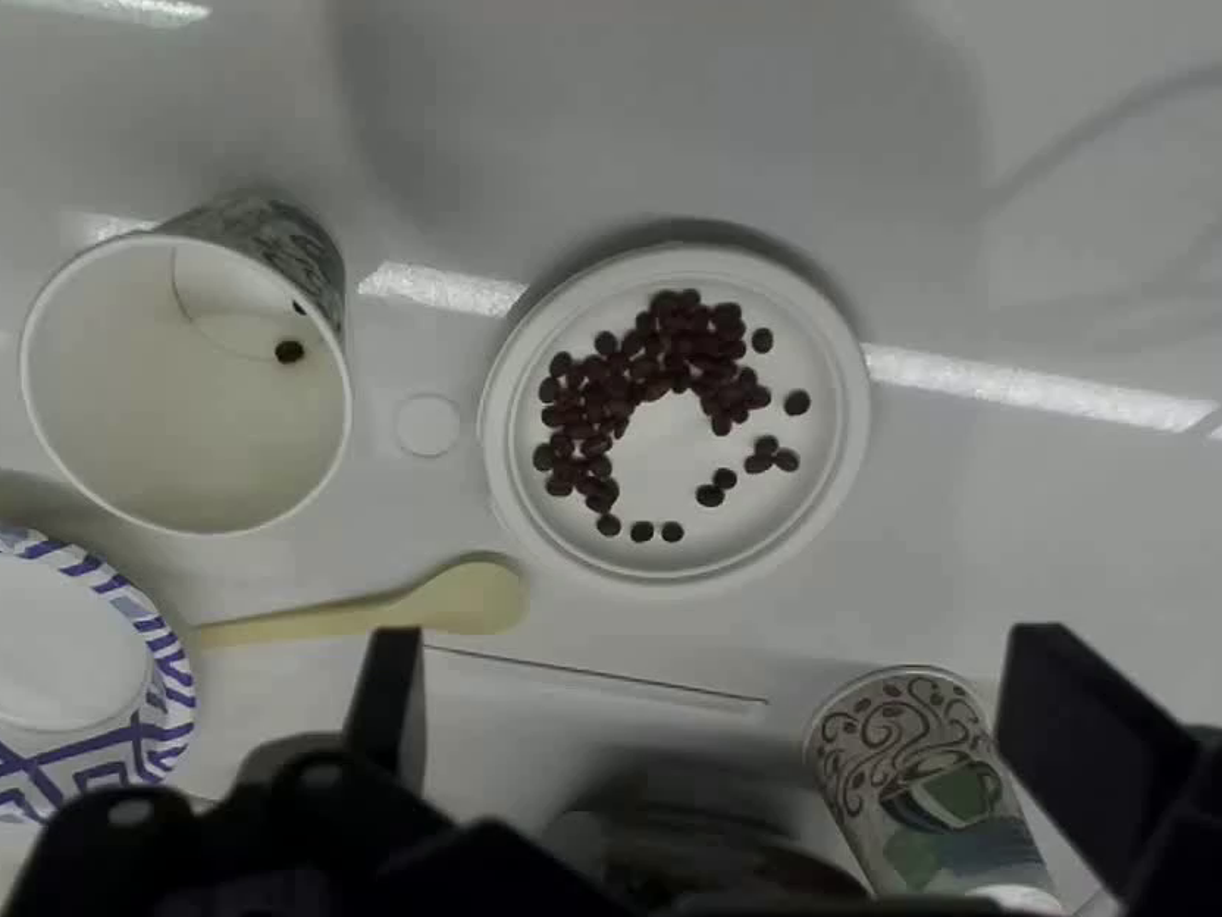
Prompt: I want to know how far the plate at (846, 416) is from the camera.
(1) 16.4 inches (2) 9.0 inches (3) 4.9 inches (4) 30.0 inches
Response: 1

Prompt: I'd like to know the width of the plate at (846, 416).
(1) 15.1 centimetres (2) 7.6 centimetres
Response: 1

